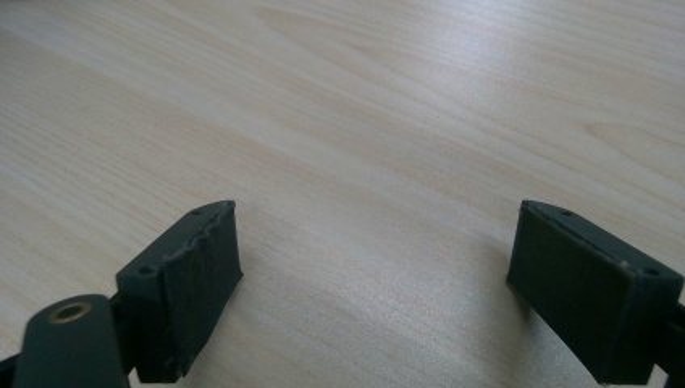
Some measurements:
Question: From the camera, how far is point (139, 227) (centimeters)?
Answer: 11.4 cm

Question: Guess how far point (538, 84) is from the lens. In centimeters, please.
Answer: 14.4 cm

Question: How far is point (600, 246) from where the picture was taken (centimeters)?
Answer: 6.5 cm

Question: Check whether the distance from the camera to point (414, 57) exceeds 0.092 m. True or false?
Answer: true

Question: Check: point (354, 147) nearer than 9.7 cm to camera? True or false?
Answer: false

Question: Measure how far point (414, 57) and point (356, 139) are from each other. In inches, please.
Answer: 2.0 in

